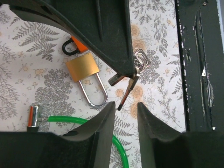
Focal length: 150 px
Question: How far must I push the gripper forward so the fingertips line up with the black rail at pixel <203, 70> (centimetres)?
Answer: 19 cm

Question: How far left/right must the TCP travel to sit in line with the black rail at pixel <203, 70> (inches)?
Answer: 8 in right

